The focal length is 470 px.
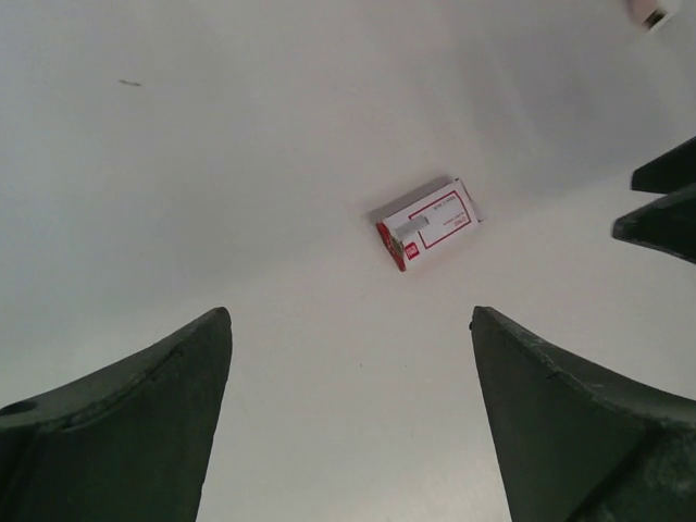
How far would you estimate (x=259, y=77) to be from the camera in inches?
13.13

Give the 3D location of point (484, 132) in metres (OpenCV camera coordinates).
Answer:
(0.108, -0.102, 0.370)

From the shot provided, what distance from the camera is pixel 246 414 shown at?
27.9cm

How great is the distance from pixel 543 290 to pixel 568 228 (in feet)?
0.193

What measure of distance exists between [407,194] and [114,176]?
0.194m

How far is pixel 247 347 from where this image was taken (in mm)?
288

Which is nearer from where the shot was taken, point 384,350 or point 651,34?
point 384,350

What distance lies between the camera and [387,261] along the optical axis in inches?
12.77

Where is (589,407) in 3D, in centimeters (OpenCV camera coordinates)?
(3.9, 2.4, 7.4)

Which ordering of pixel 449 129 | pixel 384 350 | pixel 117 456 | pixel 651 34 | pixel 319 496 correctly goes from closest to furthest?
pixel 117 456 < pixel 319 496 < pixel 384 350 < pixel 449 129 < pixel 651 34

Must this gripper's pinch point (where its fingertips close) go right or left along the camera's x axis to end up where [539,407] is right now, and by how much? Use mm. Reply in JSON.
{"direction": "right", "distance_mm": 38}

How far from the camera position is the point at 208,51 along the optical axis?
329 millimetres

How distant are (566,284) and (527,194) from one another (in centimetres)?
7.6

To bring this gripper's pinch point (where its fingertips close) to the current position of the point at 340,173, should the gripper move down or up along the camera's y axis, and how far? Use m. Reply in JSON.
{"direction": "up", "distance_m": 0.080}

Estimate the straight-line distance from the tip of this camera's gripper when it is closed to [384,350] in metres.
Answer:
0.166

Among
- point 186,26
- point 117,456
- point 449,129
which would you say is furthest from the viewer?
point 449,129

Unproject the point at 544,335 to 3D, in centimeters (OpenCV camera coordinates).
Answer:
(14.5, 5.5, 34.1)

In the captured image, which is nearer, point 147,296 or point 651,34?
point 147,296

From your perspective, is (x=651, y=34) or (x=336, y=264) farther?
(x=651, y=34)

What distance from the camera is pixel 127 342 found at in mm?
272

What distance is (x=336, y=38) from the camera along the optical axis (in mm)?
357

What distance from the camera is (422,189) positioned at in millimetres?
344

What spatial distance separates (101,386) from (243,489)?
0.214 metres

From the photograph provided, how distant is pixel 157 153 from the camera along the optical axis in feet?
0.993

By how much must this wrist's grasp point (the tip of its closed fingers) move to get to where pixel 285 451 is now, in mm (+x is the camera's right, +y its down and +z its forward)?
(-39, 95, 130)

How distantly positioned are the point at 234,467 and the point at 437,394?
0.135 meters

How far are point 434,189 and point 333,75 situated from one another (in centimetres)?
11.3
